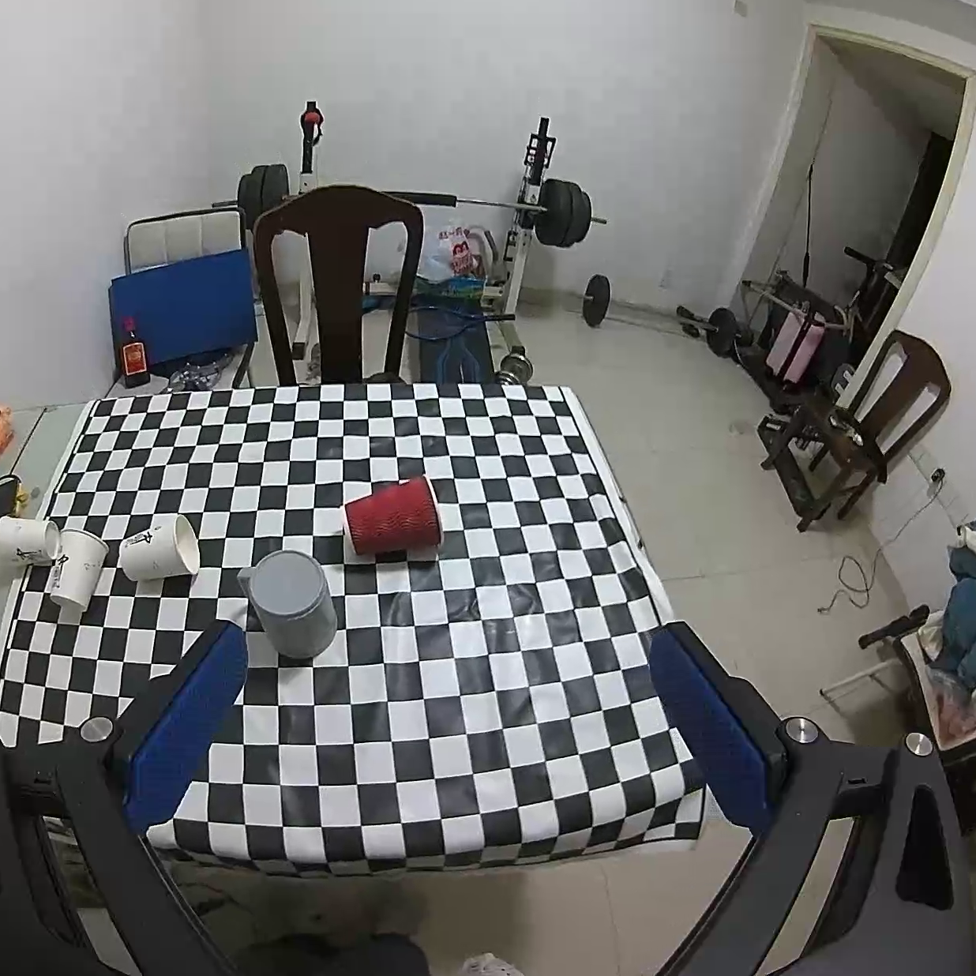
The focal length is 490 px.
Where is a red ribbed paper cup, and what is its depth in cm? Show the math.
Location: (396, 517)
Opposite edges: (344, 528), (437, 509)
Size in the image = sqrt((437 - 344)^2 + (528 - 509)^2) = 95 px
Physical size: about 10.4 cm
Depth = focal length * physical size / size in the image = 490 * 10.4 / 95 = 53.6 cm
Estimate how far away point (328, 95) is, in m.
1.565
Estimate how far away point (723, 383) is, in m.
2.325
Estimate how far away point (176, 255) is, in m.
1.144
